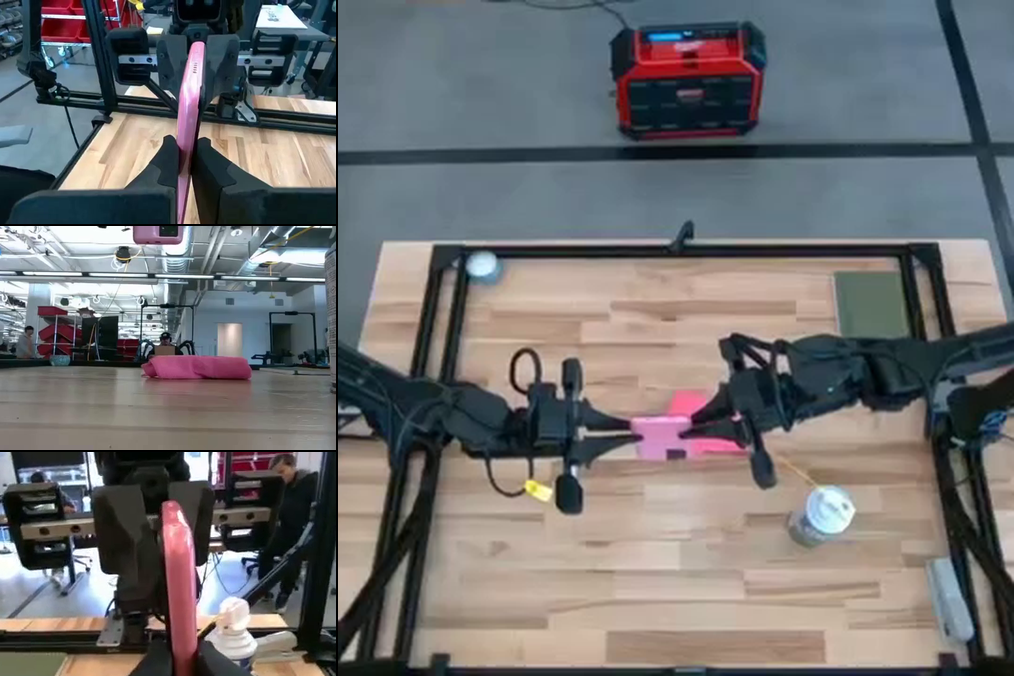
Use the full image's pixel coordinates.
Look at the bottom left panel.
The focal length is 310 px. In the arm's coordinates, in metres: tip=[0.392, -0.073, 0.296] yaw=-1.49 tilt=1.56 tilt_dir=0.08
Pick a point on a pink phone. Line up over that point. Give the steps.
Pink phone: pixel (177, 612)
Where the gripper would land: (184, 659)
Gap right in the picture ≈ -0.003 m
Gap up in the picture ≈ -0.008 m, after correcting for the viewing angle (in raw pixels, the point is above the landing spot)
Picture right, in the arm's axes = (cos(yaw), sin(yaw)) = (cos(-1.49), sin(-1.49)) = (0.081, -0.997)
Picture up, in the arm's axes = (-sin(yaw), cos(yaw)) = (0.997, 0.081)
Move = gap right × picture right + gap up × picture up = -0.003 × (0.081, -0.997) + (-0.008) × (0.997, 0.081) = (-0.008, 0.002) m
Target = tip + move = (0.392, -0.073) + (-0.008, 0.002) = (0.384, -0.071) m
Distance to move = √((-0.008)² + 0.002²) = 0.008 m
Lined up already (within 0.02 m)? 0.008 < 0.02, so yes
